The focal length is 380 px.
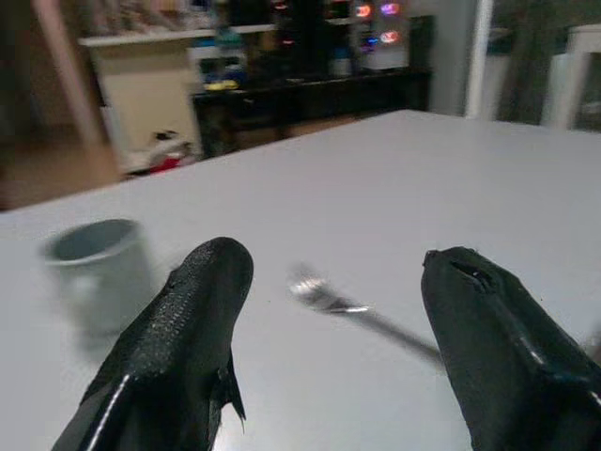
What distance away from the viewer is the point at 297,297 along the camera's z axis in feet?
1.159

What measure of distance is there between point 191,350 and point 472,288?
5.5cm

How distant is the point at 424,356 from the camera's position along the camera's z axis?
0.281 m

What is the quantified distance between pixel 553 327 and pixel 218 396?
6.3 centimetres

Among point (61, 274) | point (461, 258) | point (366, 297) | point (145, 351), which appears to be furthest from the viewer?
point (366, 297)

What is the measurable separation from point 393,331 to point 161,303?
0.869 feet

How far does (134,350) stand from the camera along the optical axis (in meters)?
0.061

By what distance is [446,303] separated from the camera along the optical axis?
8.9 centimetres

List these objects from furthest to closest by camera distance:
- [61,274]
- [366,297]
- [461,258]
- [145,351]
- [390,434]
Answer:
[366,297]
[61,274]
[390,434]
[461,258]
[145,351]

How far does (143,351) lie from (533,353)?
0.062 meters

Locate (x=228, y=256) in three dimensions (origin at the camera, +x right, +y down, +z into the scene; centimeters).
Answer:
(-1.7, 0.7, 9.2)

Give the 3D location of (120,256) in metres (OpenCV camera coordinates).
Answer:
(-0.143, 0.021, 0.303)

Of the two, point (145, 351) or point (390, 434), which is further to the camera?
point (390, 434)

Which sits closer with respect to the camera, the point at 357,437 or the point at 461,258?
the point at 461,258

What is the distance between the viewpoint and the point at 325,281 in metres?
0.371

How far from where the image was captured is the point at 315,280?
37.4 centimetres

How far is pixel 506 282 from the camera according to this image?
76 millimetres

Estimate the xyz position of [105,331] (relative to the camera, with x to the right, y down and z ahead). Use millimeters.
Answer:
(-161, 83, 316)

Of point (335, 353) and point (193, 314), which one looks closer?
point (193, 314)

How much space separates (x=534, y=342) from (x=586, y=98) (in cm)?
150.0

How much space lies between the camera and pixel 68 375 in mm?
293

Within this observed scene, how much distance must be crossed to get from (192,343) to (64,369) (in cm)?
30.1

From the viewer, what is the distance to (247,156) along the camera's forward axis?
82.3cm
